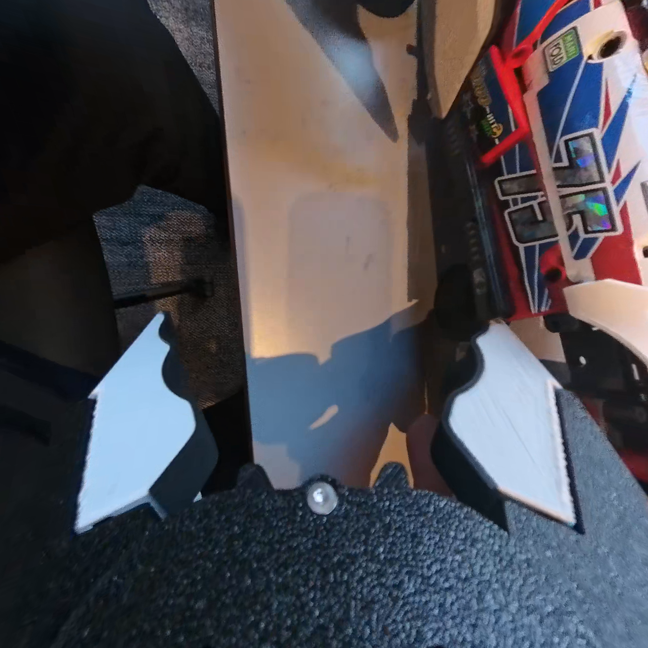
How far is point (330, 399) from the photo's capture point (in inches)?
5.01

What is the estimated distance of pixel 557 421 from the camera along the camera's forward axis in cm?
7.1

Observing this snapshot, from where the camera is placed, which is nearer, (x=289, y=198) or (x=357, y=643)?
(x=357, y=643)

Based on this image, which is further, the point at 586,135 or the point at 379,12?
the point at 379,12

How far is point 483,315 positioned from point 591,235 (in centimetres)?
3.9

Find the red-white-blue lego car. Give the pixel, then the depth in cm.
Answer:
(547, 182), 9.1 cm

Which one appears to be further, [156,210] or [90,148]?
[156,210]

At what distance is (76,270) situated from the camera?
297mm

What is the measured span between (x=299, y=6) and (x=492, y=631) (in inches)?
7.68

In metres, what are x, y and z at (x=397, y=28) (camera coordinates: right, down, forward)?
(0.035, -0.142, 0.130)

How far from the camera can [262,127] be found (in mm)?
112

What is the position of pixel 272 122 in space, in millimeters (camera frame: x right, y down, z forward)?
(-22, -84, 113)

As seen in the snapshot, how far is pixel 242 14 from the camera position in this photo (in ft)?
0.351

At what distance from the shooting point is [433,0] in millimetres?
79

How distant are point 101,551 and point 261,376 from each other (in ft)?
0.235

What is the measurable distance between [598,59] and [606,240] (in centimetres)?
5.6

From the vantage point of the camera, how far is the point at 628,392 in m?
0.084

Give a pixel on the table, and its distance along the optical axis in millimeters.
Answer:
(315, 210), 121 millimeters

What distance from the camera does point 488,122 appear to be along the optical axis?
102 millimetres
